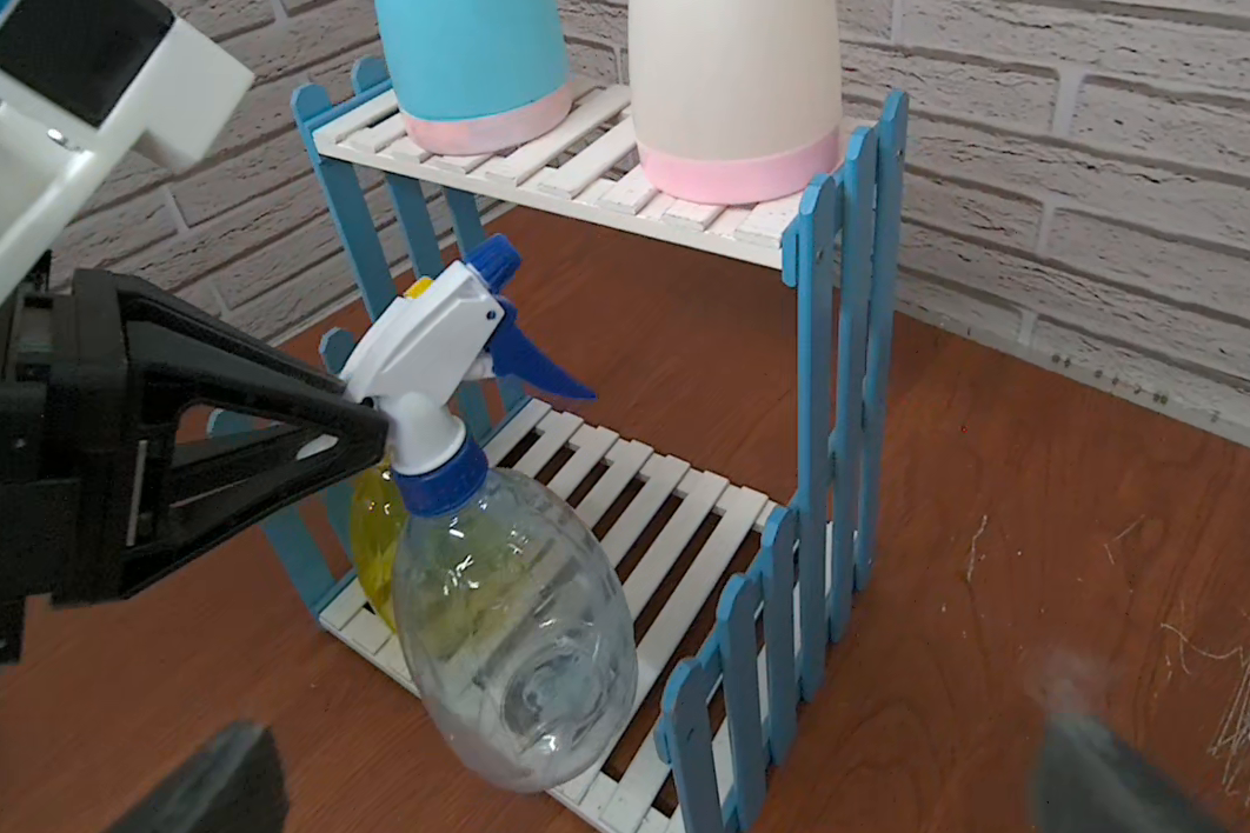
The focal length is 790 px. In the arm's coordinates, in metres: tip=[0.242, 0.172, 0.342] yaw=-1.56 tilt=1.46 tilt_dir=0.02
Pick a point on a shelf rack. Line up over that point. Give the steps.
Shelf rack: pixel (786, 559)
Where the gripper would land: below the image
Error right in the image ≈ 0.034 m
Error up in the image ≈ 0.192 m
Image right, in the arm's axes = (cos(yaw), sin(yaw)) = (cos(-1.56), sin(-1.56)) = (0.011, -1.000)
Image up, in the arm's axes = (-sin(yaw), cos(yaw)) = (1.000, 0.011)
Move = error right · image right + error up · image up = 0.034 · (0.011, -1.000) + 0.192 · (1.000, 0.011) = (0.192, -0.032) m
Goal = tip + move = (0.242, 0.172) + (0.192, -0.032) = (0.434, 0.140) m
Length of the move = √(0.192² + (-0.032)²) = 0.195 m
Lined up to begin with (within 0.02 m)? 0.195 ≥ 0.02, so no
